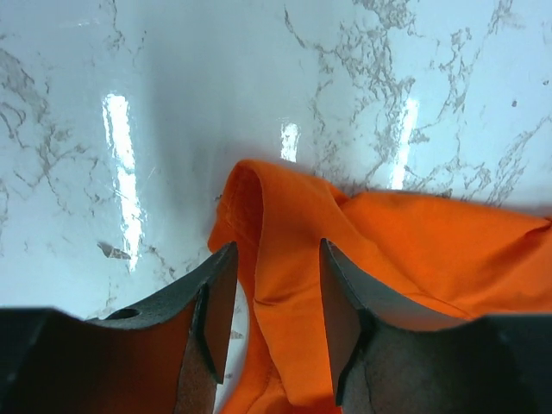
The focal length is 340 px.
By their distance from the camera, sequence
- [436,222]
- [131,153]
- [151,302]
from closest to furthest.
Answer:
[151,302] < [131,153] < [436,222]

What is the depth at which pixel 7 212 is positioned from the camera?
0.147m

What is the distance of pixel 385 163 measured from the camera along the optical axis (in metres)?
0.189

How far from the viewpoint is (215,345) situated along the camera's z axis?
0.322 ft

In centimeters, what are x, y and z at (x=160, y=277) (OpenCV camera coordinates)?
(-6.4, 3.6, 17.8)

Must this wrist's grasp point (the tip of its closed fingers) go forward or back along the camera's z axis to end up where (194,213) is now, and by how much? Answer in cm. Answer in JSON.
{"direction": "forward", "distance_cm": 2.0}

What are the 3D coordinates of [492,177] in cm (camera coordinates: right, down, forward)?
(13.6, -2.0, 21.4)

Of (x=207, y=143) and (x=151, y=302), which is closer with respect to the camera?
(x=151, y=302)

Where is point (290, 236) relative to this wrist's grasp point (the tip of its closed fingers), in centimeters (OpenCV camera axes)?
(0.6, -0.5, 1.1)

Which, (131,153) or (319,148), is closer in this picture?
(131,153)

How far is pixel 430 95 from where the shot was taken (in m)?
0.180

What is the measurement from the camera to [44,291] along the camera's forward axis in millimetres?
164

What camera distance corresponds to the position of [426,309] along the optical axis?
0.082 meters

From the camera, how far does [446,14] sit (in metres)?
0.166

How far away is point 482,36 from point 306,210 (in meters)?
0.132

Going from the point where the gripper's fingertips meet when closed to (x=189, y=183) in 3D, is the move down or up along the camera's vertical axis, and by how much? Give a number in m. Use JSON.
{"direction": "up", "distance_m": 0.031}

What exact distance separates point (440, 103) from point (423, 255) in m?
0.089

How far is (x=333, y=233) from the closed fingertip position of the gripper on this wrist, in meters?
0.032

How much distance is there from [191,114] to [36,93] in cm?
6.0

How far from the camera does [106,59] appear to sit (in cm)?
13.5

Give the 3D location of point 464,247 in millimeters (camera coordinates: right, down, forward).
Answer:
(118, 25, 216)

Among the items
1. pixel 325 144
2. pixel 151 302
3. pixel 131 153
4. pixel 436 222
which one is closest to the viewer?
pixel 151 302

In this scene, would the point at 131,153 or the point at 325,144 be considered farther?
the point at 325,144

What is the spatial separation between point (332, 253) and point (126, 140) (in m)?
0.102

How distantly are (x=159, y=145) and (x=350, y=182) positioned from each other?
0.330 feet

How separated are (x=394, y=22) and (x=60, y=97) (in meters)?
0.153

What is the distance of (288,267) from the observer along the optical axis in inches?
6.54
